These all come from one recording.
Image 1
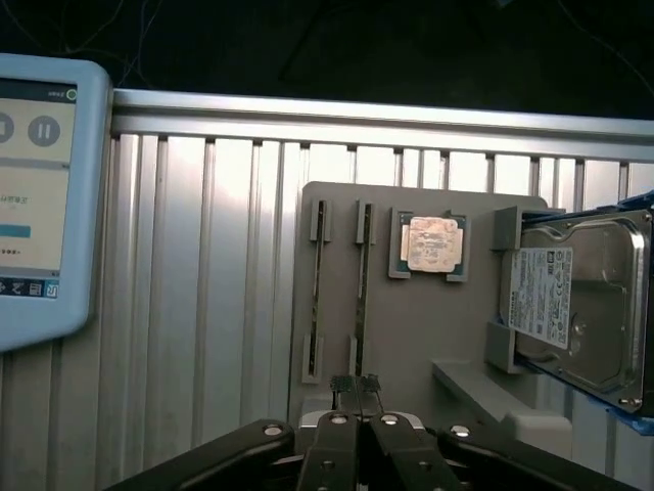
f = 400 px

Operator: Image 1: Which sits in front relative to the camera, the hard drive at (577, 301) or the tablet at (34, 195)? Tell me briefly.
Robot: Going with the hard drive.
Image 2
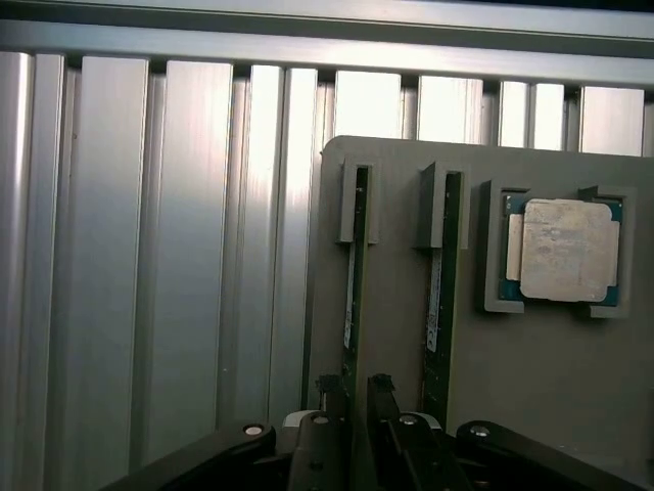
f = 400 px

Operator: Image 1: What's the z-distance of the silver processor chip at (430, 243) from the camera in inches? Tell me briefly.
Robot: Somewhere near 13 in.
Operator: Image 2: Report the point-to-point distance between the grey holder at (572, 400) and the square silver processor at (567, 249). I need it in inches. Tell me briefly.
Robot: About 3 in.
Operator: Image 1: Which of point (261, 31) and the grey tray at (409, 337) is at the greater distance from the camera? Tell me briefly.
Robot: The farther one is point (261, 31).
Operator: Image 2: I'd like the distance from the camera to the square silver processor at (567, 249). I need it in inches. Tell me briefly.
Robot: That's 7 in.
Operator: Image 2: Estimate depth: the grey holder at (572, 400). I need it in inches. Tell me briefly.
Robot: I'd estimate 7 in.
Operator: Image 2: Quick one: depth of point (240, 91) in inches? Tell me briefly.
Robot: The depth is 8 in.
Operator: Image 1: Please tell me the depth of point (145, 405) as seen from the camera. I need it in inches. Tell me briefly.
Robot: 13 in from the camera.
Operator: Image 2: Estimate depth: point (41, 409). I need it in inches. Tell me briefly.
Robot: Somewhere near 7 in.
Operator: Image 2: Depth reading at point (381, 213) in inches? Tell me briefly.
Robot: Depth: 7 in.
